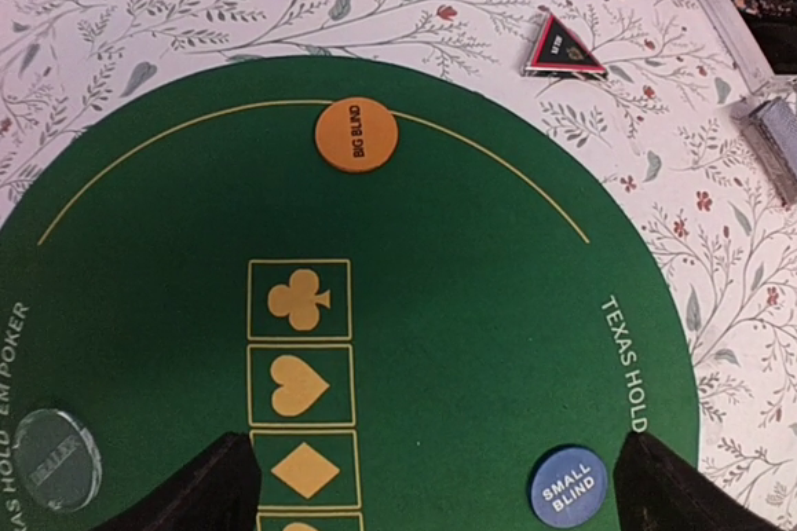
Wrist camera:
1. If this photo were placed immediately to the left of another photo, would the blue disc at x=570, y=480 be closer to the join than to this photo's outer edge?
yes
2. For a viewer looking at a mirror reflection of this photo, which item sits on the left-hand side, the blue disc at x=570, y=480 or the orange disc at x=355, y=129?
the blue disc
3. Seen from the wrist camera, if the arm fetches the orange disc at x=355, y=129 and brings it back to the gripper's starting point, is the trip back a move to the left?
no
